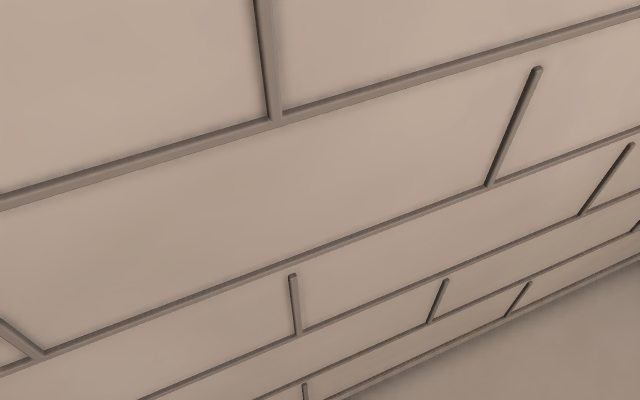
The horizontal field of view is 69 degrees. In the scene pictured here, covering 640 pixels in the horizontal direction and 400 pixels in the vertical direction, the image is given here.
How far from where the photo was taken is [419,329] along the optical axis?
69.4cm

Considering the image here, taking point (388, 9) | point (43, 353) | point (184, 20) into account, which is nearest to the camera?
point (184, 20)

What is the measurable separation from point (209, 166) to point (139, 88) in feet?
0.224

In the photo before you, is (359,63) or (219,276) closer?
(359,63)

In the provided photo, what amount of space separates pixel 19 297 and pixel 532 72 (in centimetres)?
37.8

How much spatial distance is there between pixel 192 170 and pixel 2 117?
0.318 feet

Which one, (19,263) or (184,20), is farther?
(19,263)

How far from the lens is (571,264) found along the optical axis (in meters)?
0.800

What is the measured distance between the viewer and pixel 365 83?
0.923 ft

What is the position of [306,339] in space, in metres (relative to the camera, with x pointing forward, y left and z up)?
(0.550, 0.016, -0.163)

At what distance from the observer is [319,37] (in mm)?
243

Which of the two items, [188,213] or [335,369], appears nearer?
[188,213]

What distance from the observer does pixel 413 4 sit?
253 millimetres

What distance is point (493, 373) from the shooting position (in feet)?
2.833

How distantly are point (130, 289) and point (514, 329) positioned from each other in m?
0.797

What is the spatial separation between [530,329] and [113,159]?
2.916 ft

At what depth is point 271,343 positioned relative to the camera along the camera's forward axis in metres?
0.514

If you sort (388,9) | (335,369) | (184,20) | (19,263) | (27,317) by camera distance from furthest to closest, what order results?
(335,369) → (27,317) → (19,263) → (388,9) → (184,20)

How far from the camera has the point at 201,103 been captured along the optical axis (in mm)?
243

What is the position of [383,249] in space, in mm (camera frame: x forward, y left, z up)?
(458, -62, -48)

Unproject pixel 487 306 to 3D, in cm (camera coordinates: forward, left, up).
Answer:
(77.6, -27.7, -17.6)

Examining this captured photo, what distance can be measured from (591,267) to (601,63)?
0.624 metres

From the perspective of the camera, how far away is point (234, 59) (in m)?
0.232
